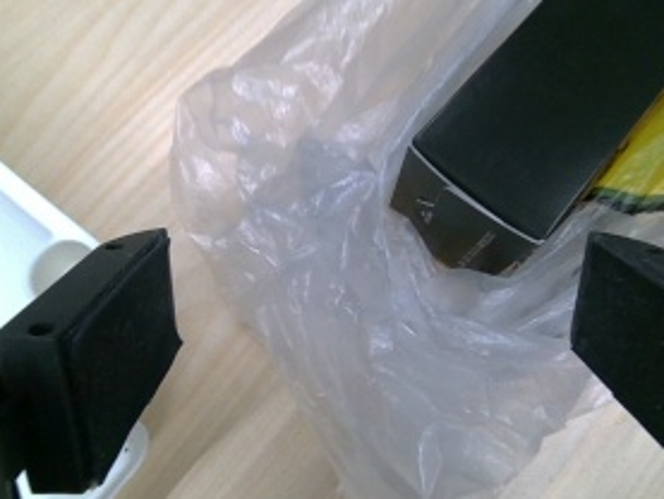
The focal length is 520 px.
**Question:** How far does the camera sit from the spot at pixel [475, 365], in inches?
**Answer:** Depth: 7 inches.

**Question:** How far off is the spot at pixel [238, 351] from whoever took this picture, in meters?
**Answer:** 0.19 meters or so.

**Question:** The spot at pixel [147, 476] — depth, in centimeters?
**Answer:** I'd say 18 centimeters.

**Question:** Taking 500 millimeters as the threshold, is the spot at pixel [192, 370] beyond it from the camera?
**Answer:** No

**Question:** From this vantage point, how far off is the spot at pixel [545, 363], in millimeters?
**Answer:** The camera is 180 millimeters from the spot at pixel [545, 363].

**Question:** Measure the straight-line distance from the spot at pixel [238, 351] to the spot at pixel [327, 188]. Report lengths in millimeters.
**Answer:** Roughly 69 millimeters in a straight line.

